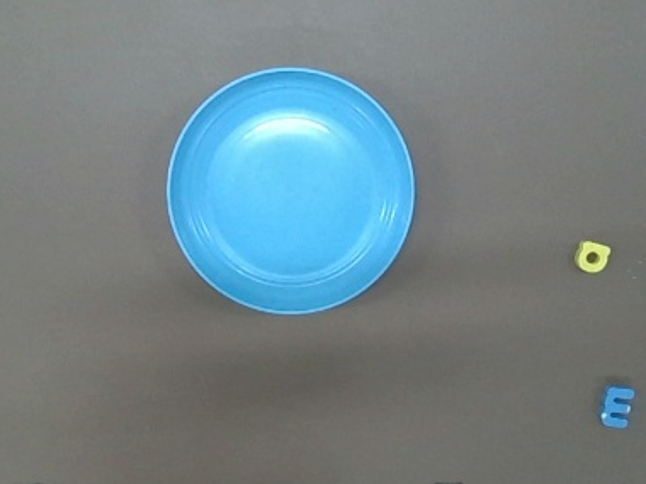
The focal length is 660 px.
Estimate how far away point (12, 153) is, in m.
0.550
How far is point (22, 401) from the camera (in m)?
0.588
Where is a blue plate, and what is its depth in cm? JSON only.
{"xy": [289, 175], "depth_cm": 54.3}
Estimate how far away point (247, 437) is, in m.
0.590
